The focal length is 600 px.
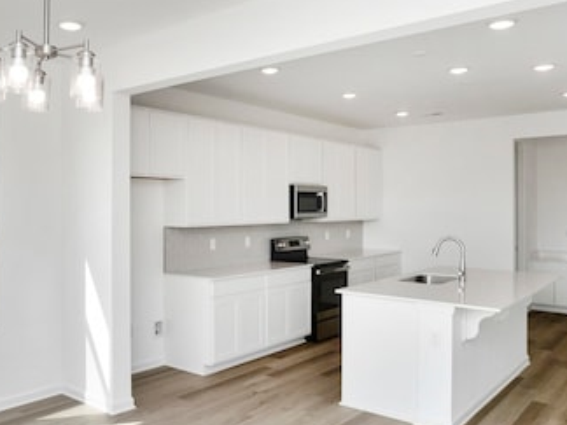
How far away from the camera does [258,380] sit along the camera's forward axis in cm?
497

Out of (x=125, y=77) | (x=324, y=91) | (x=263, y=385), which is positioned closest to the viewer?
(x=125, y=77)

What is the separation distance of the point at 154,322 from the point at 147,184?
4.03ft

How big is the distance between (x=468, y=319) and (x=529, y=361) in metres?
2.04

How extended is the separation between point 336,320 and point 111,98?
3.66 m

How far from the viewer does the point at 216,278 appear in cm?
505

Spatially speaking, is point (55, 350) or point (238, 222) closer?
point (55, 350)

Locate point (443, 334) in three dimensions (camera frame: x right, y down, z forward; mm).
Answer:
(1004, 783, 4038)

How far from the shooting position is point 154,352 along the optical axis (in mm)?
5246

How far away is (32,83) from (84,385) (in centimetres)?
284

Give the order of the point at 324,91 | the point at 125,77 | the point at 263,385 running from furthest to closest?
the point at 324,91 → the point at 263,385 → the point at 125,77

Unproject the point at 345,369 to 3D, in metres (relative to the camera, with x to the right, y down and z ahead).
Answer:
(0.43, 1.14, 4.46)

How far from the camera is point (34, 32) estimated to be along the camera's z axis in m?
3.57

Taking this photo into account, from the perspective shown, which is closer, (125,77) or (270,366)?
(125,77)

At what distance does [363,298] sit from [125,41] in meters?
2.47

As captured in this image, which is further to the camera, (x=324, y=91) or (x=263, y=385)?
(x=324, y=91)

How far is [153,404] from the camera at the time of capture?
14.1 feet

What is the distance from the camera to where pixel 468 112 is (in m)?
7.20

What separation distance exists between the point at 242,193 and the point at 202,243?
2.07 ft

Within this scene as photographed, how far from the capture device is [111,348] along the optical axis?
4.08m

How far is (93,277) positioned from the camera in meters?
4.18

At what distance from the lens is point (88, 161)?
4.16 metres

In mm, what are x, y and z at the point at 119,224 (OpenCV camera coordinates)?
(-1165, 87, 4113)
